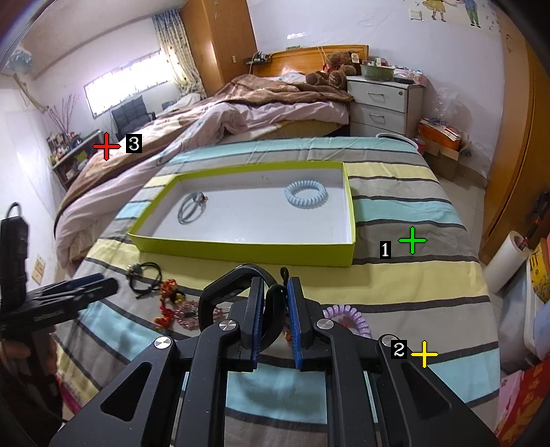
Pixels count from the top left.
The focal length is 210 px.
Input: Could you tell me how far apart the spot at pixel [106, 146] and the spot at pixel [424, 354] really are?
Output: 289 centimetres
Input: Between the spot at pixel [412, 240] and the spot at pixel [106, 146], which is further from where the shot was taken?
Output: the spot at pixel [106, 146]
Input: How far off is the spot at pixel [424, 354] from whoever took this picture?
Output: 12 centimetres
